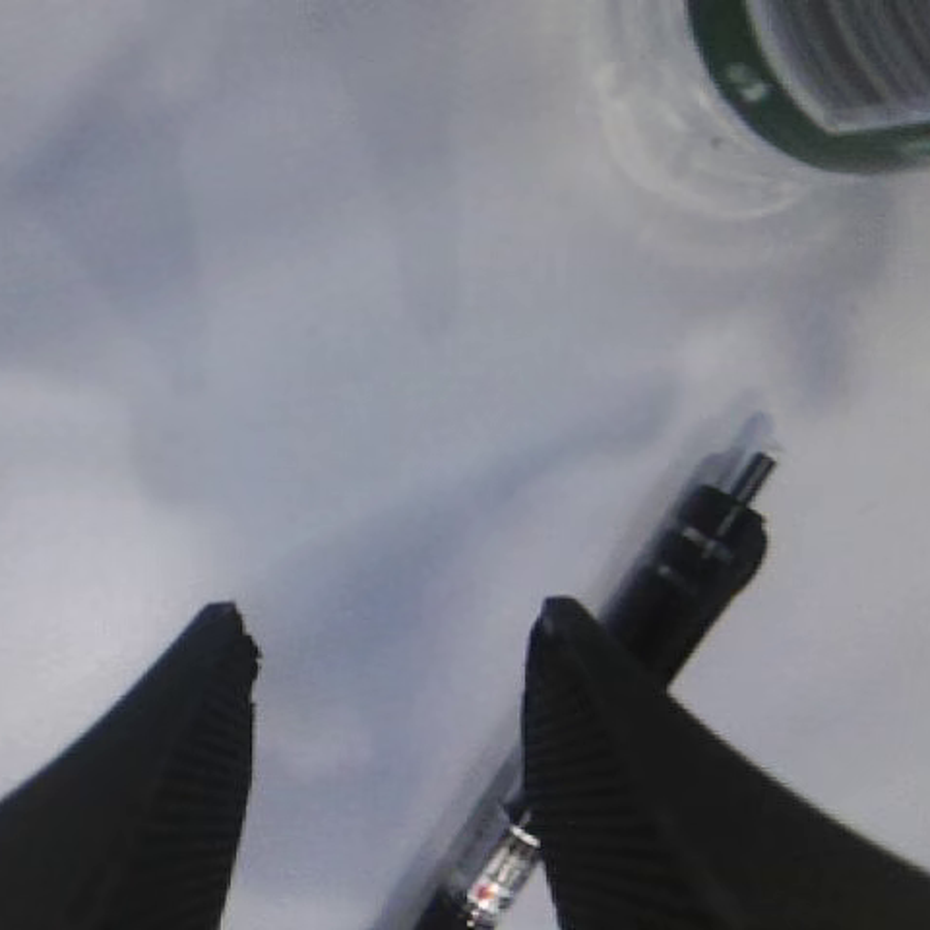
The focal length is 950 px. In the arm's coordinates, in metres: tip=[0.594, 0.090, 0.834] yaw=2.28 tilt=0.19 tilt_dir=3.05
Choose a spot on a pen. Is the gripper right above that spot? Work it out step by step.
Pen: at (651, 642)
Where the gripper would land: (345, 510)
Error right in the picture ~ 0.052 m
Error up in the picture ~ -0.024 m
Picture right, in the arm's axes = (cos(yaw), sin(yaw)) = (cos(2.28), sin(2.28)) = (-0.651, 0.759)
Picture up, in the arm's axes = (-sin(yaw), cos(yaw)) = (-0.759, -0.651)
Move = error right * picture right + error up * picture up = 0.052 * (-0.651, 0.759) + (-0.024) * (-0.759, -0.651) = (-0.016, 0.055) m
Goal = tip + move = (0.594, 0.090) + (-0.016, 0.055) = (0.578, 0.145) m
Distance to move = sqrt((-0.016)**2 + 0.055**2) = 0.057 m
Lined up (within 0.02 m)? 0.057 >= 0.02, so no
